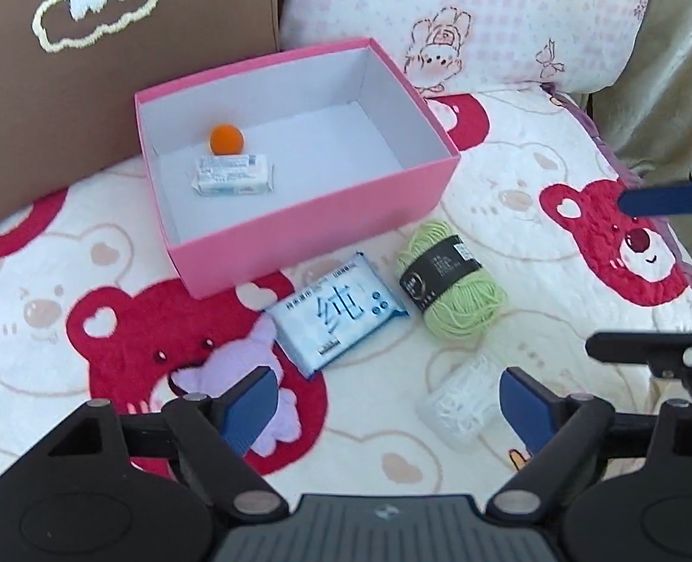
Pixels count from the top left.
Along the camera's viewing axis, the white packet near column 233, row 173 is 0.473 m out.
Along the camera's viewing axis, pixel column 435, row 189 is 0.445 m out.
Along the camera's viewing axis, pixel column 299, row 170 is 0.512 m out.
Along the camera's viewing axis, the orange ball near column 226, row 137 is 0.477 m out.
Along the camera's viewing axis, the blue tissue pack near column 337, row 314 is 0.429 m out.
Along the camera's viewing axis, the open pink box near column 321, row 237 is 0.431 m out.
